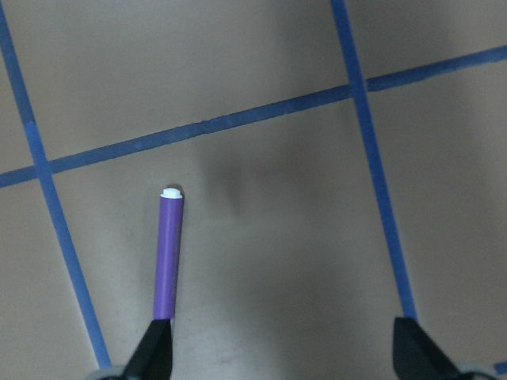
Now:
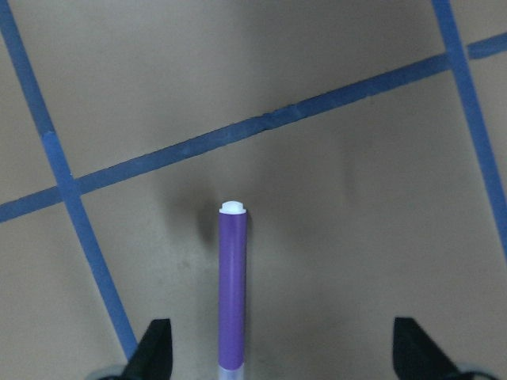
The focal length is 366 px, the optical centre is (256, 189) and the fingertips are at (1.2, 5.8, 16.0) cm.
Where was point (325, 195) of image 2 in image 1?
[248, 188]
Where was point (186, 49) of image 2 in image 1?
[144, 66]
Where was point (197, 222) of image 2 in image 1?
[144, 202]
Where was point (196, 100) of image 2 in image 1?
[149, 107]
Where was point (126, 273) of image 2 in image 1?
[84, 240]
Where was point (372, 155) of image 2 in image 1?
[287, 160]
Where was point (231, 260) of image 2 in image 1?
[167, 235]
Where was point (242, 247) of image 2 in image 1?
[177, 225]
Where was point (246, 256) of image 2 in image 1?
[180, 233]
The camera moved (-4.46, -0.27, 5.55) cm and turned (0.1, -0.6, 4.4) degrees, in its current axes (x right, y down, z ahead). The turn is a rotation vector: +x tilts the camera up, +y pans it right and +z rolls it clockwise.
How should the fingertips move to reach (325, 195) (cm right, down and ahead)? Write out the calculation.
Match in image 1: (248, 188)
Lens distortion: small
Without the rotation = (248, 188) rotated by (-0.1, 0.6, -4.4) degrees = (252, 189)
Parallax in x = 252 - 325 = -73 px
Pixels from centre = 252 - 256 = -4 px
Depth = (focal length × move right - pixels from centre × move ahead) / parallax = (366 × (-4.46) - (-4) × 5.55) / (-73) = (-1632.36 - (-22.2)) / (-73) = -1610.16 / (-73) = 22.1 cm
Right of the camera = (x - centre x) × depth / focal length = (325 - 256) × 22.1 / 366 = 4.2 cm
Down from the camera = (y - centre y) × depth / focal length = (195 - 189) × 22.1 / 366 = 0.4 cm
Offset = (right, down, depth) - fingertips = (4.2, 0.4, 22.1) - (1.2, 5.8, 16.0) = (3.0, -5.4, 6.1) cm
Between the fingers? no
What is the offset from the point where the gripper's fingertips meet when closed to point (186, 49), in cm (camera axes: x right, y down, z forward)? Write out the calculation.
Match in image 1: (144, 66)
Lens distortion: small
Without the rotation = (144, 66) rotated by (-0.1, 0.6, -4.4) degrees = (139, 76)
Parallax in x = 139 - 186 = -47 px
Pixels from centre = 139 - 256 = -117 px
Depth = (focal length × move right - pixels from centre × move ahead) / parallax = (366 × (-4.46) - (-117) × 5.55) / (-47) = (-1632.36 - (-649.35)) / (-47) = -983.01 / (-47) = 20.9 cm
Right of the camera = (x - centre x) × depth / focal length = (186 - 256) × 20.9 / 366 = -4.0 cm
Down from the camera = (y - centre y) × depth / focal length = (49 - 189) × 20.9 / 366 = -8.0 cm
Offset = (right, down, depth) - fingertips = (-4.0, -8.0, 20.9) - (1.2, 5.8, 16.0) = (-5.2, -13.8, 4.9) cm
Between the fingers? no
